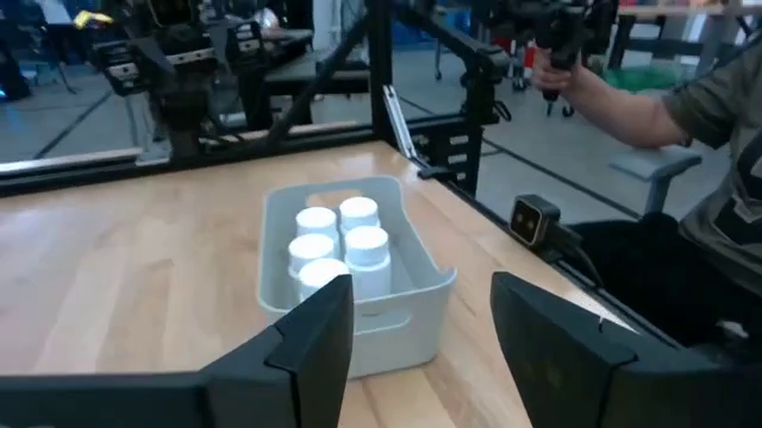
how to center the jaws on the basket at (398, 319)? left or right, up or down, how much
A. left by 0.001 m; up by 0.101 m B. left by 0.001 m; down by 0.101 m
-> B
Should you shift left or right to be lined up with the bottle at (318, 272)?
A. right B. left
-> B
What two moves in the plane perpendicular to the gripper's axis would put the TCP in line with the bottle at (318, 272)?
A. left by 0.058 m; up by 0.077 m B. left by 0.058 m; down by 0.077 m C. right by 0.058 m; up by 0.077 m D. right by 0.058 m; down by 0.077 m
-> B
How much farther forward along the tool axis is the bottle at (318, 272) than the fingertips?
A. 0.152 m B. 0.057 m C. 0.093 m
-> A
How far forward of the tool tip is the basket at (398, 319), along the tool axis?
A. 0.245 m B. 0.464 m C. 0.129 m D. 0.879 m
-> C
